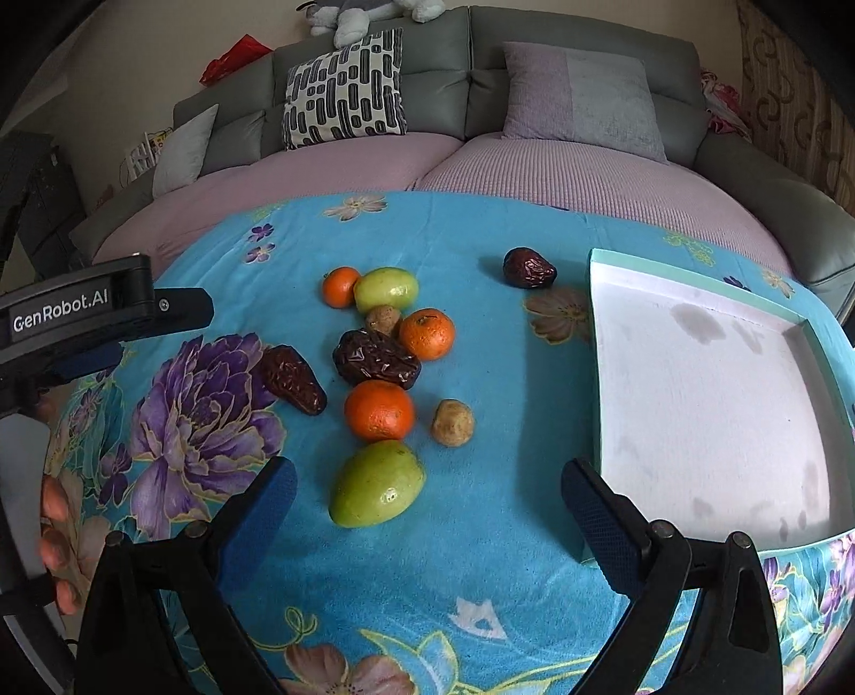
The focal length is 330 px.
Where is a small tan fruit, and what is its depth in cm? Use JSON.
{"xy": [452, 425], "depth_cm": 16.6}
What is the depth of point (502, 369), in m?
0.206
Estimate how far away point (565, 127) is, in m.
0.541
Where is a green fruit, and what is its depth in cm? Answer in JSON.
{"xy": [381, 479], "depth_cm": 14.2}
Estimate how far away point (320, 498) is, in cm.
16.3
